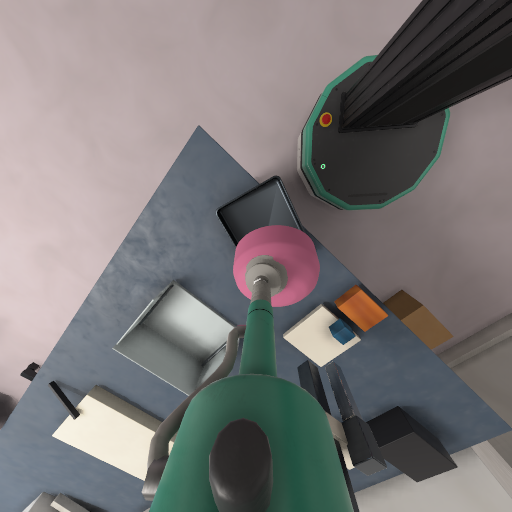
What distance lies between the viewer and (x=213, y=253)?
15.05 inches

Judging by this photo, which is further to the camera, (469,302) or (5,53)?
(469,302)

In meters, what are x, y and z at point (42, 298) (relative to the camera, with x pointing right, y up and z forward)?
(-1.628, -0.324, 1.392)

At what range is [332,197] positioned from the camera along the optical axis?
81.1 cm

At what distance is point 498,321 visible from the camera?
1242mm

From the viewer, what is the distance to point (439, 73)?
38.6 cm

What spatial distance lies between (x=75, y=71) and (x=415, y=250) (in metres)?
2.089

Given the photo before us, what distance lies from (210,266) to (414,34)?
62.2 cm

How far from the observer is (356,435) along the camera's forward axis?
0.243 metres

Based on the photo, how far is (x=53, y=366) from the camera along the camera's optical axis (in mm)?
524

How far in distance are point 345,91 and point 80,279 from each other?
1893mm

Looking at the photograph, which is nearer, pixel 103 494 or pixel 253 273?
pixel 253 273

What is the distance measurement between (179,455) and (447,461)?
0.831 metres

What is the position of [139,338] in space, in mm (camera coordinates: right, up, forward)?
(-263, -186, 413)

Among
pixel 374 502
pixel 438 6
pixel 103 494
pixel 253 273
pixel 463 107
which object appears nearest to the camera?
pixel 253 273

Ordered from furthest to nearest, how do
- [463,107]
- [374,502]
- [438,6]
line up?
[463,107] > [374,502] > [438,6]

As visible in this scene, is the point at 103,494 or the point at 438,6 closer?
the point at 438,6

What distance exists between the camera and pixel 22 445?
67.5 centimetres

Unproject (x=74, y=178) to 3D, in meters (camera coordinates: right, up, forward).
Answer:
(-1.078, 0.460, 1.084)

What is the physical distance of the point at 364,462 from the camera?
22.1cm

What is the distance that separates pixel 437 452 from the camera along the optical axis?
46.7 centimetres

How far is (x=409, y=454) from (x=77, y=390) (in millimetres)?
950

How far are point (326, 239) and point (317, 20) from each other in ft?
3.291
